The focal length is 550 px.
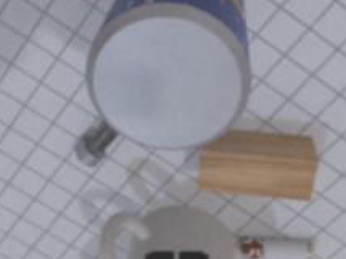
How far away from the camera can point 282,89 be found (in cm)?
34.7

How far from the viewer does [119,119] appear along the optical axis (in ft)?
0.734

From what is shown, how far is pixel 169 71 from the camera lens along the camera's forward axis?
8.25 inches

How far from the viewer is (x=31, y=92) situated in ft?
1.195

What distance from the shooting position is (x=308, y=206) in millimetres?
397
